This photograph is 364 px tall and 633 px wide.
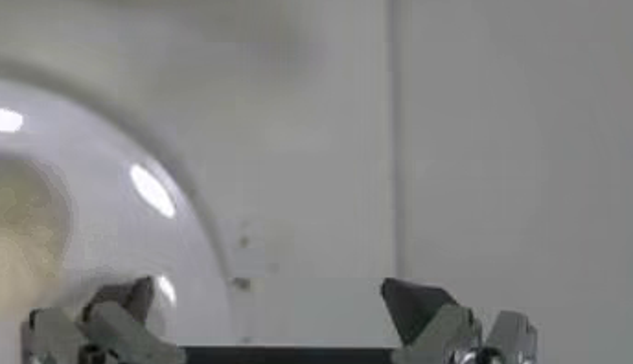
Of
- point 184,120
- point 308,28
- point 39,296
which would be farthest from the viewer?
point 308,28

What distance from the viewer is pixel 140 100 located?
38.0 centimetres

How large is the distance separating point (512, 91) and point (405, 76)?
8.6cm

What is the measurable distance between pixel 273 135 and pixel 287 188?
4.0cm

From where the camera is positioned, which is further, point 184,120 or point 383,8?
point 383,8

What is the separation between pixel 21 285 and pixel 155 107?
0.137m

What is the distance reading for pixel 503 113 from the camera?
52.2cm

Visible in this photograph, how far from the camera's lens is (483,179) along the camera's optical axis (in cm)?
53.0

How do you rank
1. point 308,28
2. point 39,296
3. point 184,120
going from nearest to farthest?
1. point 39,296
2. point 184,120
3. point 308,28

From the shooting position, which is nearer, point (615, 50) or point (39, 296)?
point (39, 296)

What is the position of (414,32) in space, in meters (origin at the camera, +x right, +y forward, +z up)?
(0.083, 0.530, 0.129)

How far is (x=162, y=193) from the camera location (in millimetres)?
378

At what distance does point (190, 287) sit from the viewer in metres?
0.384

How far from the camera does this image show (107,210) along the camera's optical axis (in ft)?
1.182

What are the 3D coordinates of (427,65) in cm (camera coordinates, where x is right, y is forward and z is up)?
(9.4, 53.3, 10.1)

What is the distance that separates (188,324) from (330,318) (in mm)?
114

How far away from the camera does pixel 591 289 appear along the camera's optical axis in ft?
1.467

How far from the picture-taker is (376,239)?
488 mm

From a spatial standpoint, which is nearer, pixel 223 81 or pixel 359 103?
pixel 223 81

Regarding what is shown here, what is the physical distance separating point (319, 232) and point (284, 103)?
0.323ft

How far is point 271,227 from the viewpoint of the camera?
0.425m

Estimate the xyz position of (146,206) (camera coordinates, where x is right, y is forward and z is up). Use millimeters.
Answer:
(-108, 373, -16)

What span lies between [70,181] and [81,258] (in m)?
0.047
